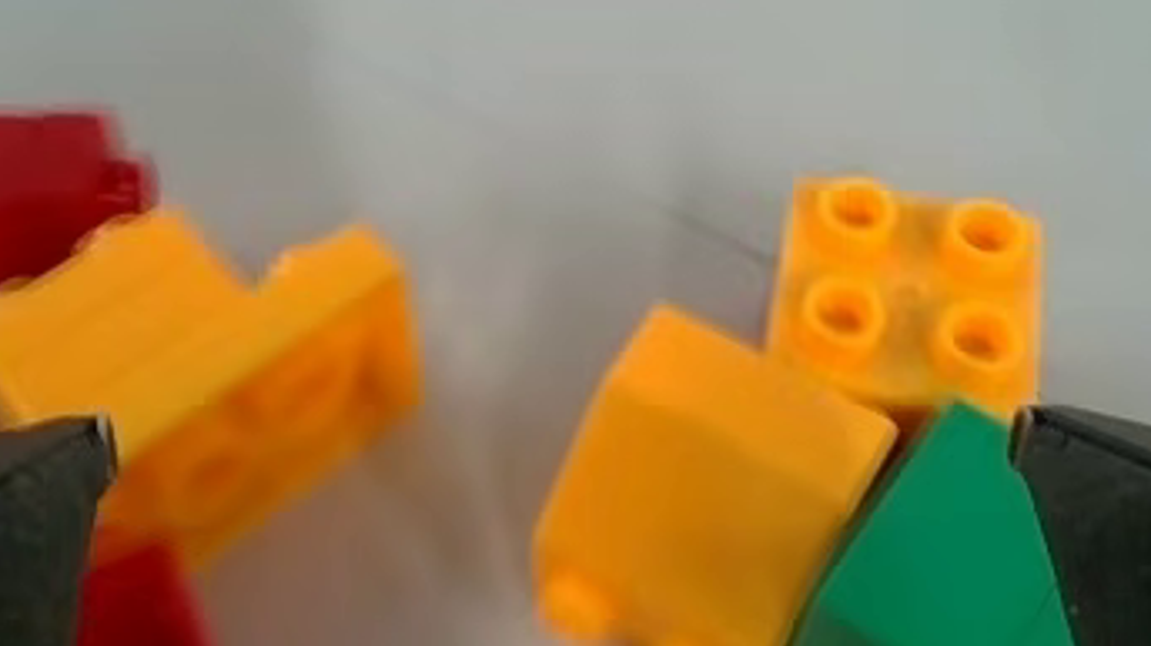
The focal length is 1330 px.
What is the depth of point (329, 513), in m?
0.157
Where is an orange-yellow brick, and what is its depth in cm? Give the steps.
Location: (697, 497)
Opposite edges: (569, 446), (815, 576)
Span in pixels = sqrt((815 - 569)**2 + (576 - 446)**2) = 278 px
Real span ~ 2.7 cm
Depth = focal length * real span / span in pixels = 1330 * 2.7 / 278 = 12.9 cm
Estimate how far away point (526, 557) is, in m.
0.157
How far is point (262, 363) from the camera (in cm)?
13.5
